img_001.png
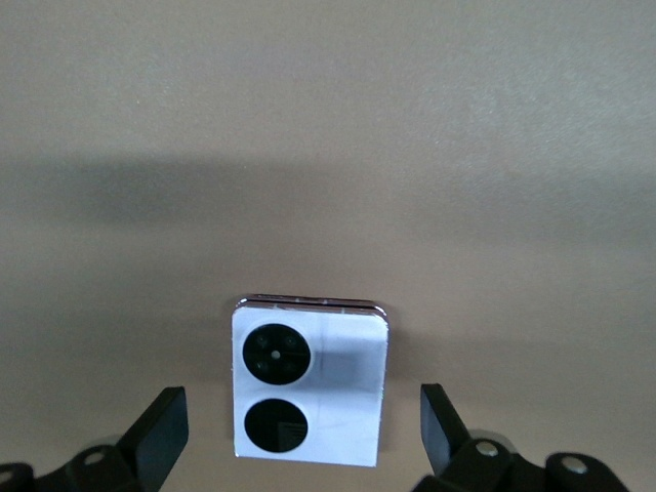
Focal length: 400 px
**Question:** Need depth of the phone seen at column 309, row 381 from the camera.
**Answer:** 18.5 cm.

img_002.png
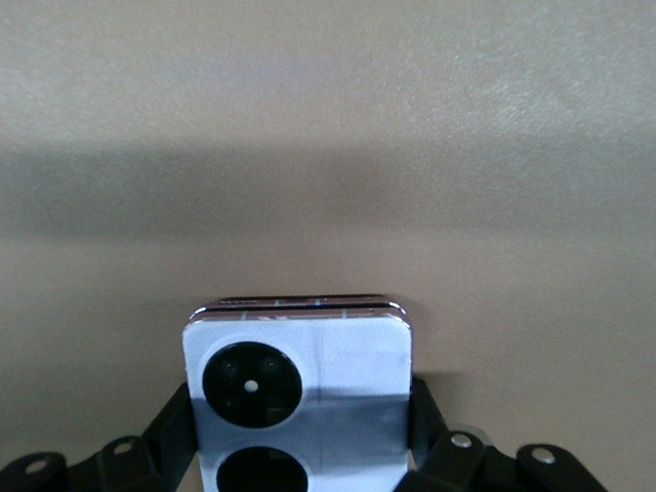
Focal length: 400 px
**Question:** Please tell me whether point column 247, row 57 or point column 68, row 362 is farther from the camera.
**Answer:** Point column 68, row 362.

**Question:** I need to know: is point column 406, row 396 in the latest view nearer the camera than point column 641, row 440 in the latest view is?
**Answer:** Yes.

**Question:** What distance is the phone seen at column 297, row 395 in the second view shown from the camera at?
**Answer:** 12.5 cm.

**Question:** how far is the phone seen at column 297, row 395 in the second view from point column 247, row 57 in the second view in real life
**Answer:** 10.5 cm.

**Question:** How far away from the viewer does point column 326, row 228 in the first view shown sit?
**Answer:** 18.6 cm.

